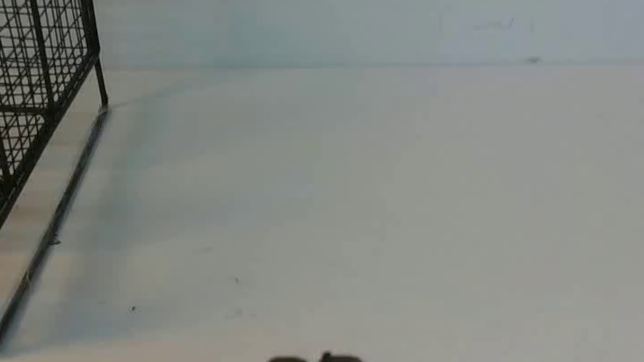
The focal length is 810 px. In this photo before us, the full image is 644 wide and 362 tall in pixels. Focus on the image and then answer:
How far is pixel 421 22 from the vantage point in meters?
0.55

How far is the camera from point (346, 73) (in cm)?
55.5

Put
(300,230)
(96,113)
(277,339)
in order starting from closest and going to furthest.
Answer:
(277,339) → (300,230) → (96,113)

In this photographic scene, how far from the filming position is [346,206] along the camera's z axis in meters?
0.42

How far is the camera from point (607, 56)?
569 millimetres

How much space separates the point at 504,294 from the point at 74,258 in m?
0.20

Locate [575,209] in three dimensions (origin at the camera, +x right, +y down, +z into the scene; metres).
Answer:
(0.128, 0.014, 0.422)

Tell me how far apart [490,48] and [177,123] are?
220 millimetres

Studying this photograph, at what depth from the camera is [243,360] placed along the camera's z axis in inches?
12.83

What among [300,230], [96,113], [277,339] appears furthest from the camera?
[96,113]

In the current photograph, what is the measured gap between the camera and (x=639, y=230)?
0.41m

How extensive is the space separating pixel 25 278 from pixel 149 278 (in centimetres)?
5.6

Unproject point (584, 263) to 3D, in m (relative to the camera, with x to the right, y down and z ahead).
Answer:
(0.121, 0.038, 0.385)

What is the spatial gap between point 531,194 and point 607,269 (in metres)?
0.06

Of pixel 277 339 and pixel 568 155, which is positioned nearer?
pixel 277 339

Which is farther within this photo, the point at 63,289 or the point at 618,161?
the point at 618,161

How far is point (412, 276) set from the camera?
0.37m

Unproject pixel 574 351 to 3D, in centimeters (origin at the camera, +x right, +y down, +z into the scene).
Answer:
(10.2, 6.9, 33.6)

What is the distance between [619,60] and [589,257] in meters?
0.23

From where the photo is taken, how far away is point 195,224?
0.40 meters

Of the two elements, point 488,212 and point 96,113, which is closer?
point 488,212

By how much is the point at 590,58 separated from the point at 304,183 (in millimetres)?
246

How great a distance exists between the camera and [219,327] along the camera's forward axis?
0.34 metres
